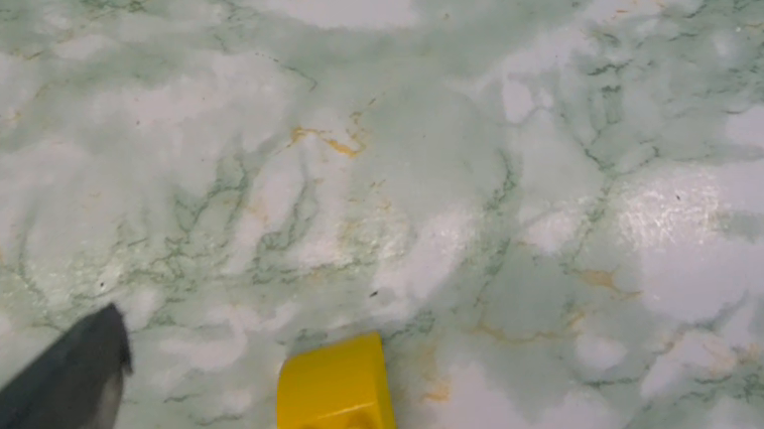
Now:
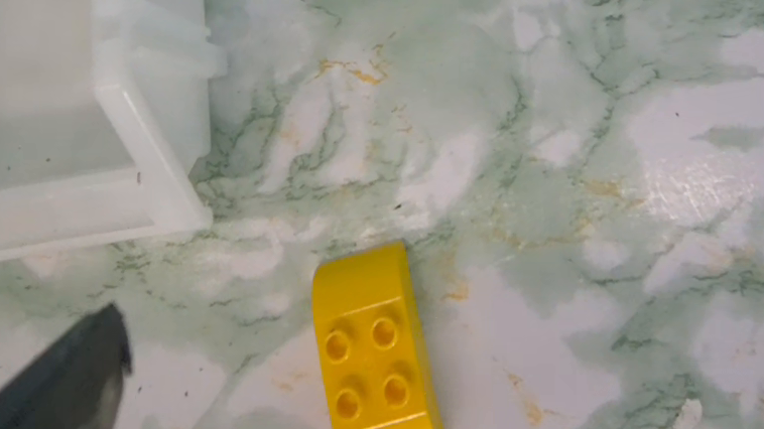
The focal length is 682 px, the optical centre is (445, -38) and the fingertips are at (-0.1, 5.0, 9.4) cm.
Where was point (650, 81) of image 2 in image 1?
[649, 159]
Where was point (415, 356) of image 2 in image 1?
out of view
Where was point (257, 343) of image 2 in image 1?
out of view
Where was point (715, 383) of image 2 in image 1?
out of view
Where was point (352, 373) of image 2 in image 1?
out of view
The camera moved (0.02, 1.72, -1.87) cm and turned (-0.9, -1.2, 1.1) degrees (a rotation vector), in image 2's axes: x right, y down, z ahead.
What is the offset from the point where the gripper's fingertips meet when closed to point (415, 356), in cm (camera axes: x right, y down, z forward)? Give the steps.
Match in image 1: out of view, so can't triangulate
Depth by eye ≈ 21.8 cm
Right of the camera ≈ -1.0 cm
Down from the camera ≈ 11.9 cm
From the fingertips = (right, down, depth) - fingertips = (-1.0, 11.9, 21.8) - (-0.1, 5.0, 9.4) = (-0.9, 6.9, 12.4) cm
Between the fingers? no
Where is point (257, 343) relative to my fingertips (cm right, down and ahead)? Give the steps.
Match in image 1: out of view, so can't triangulate
Depth by eye ≈ 24.4 cm
Right of the camera ≈ -6.8 cm
Down from the camera ≈ 12.9 cm
From the fingertips = (right, down, depth) - fingertips = (-6.8, 12.9, 24.4) - (-0.1, 5.0, 9.4) = (-6.7, 7.9, 15.0) cm
Between the fingers? no
